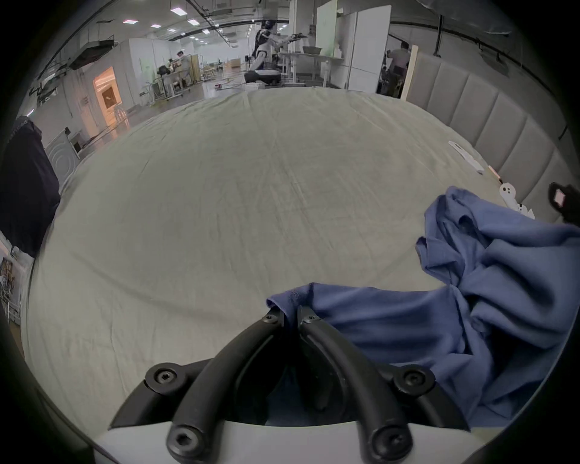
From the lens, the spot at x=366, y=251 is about 14.4 cm away.
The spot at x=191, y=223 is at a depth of 15.5 cm.
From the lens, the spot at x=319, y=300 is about 11.2 cm away.
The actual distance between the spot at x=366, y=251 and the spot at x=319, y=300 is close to 6.6 cm.
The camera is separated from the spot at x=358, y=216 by 16.6 cm.
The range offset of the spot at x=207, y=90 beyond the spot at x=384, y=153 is 259.1 cm.
